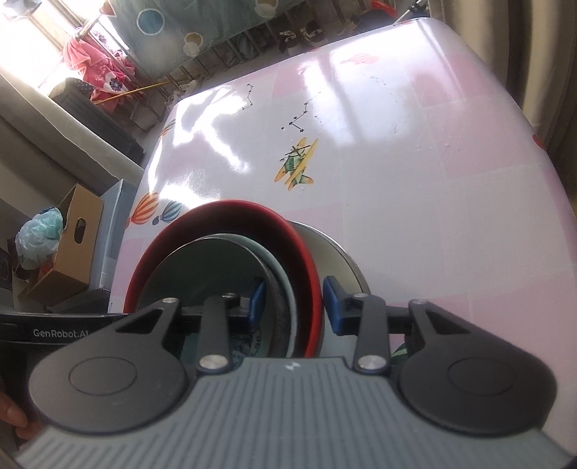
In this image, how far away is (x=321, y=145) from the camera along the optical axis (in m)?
0.314

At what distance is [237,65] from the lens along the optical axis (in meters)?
1.912

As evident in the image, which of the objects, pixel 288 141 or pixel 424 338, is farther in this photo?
pixel 288 141

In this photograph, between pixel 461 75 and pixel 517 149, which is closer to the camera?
pixel 517 149

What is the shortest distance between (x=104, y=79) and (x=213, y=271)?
9.571 feet

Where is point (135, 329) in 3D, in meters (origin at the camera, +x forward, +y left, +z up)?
(0.072, 0.052, -0.034)

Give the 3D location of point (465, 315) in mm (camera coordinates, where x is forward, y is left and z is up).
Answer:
(176, -136, -72)

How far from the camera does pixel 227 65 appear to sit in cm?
197.4

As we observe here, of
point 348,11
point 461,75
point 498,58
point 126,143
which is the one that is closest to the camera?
point 461,75

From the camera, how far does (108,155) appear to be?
1158mm

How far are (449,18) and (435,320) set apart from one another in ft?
2.045

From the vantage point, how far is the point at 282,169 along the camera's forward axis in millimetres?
324

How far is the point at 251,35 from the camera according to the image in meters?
1.680

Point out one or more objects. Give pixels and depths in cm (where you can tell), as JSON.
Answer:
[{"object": "pale blue-green bowl", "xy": [285, 285], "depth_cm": 14.6}, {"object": "cardboard box", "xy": [72, 246], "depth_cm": 61.3}, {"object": "steel plate", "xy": [338, 253]}]

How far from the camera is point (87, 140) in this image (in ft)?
3.383

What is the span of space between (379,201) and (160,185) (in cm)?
36.5

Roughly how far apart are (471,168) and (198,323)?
268mm

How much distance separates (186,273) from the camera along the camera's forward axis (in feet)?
0.594
